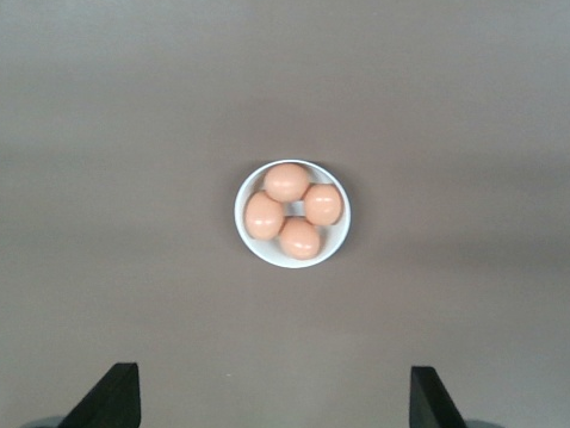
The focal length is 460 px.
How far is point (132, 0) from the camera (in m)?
0.464
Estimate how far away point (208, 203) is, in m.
0.530
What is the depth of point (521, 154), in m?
0.492
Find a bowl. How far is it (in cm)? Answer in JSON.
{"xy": [267, 250], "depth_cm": 50.0}
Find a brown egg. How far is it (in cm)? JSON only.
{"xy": [299, 239], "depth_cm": 48.4}
